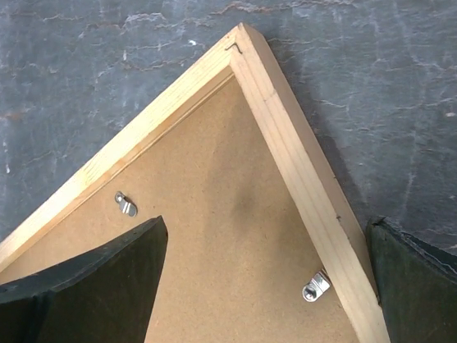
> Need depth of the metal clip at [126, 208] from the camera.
Maybe 21.9 cm.
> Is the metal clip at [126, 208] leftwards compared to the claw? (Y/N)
Y
